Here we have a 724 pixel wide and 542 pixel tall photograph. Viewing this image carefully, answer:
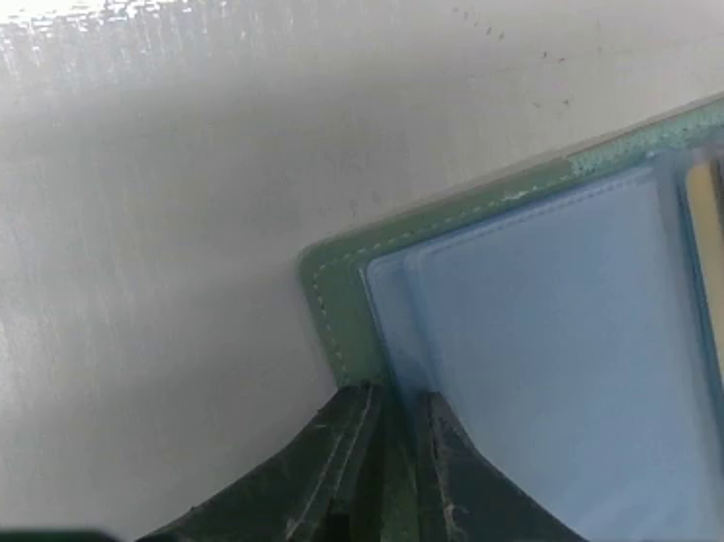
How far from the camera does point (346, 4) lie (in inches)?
5.37

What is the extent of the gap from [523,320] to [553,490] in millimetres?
41

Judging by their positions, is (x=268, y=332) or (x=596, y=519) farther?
(x=596, y=519)

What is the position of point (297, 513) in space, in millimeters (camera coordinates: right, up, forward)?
(-7, -27, 83)

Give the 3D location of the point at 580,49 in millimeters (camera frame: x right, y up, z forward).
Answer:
(43, 44, 150)

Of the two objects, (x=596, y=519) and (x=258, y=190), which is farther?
(x=596, y=519)

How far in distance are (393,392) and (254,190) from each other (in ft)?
0.156

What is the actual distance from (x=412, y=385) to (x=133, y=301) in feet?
0.180

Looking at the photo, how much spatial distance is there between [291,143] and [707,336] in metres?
0.103

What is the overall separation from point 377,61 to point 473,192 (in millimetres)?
31

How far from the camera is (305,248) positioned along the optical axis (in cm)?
14.3

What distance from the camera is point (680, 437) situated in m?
0.172

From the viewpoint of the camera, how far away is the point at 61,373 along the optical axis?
0.136 m

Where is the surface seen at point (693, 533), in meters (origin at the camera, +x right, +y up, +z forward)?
(0.081, -0.064, 0.178)

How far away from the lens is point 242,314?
0.466 feet

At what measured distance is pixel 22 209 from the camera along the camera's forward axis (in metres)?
0.129

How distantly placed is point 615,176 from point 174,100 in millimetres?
87

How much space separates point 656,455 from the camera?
0.561ft

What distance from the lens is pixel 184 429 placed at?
5.64 inches

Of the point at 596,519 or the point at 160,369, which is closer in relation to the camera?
the point at 160,369

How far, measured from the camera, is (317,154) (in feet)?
0.460
